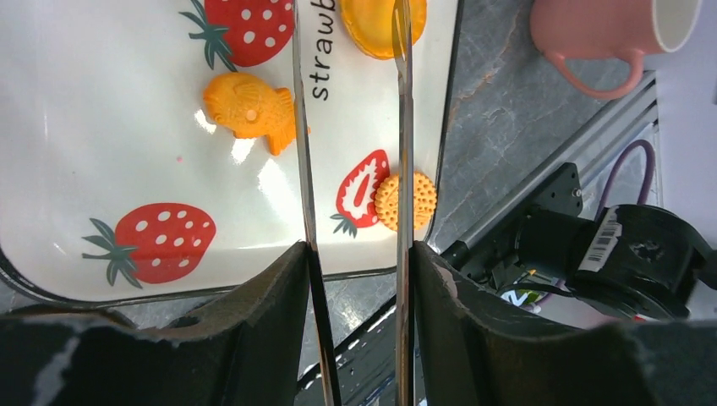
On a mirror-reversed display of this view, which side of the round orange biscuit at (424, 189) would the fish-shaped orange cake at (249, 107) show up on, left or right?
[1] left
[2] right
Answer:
2
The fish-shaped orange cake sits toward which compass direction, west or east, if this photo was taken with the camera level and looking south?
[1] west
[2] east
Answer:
2
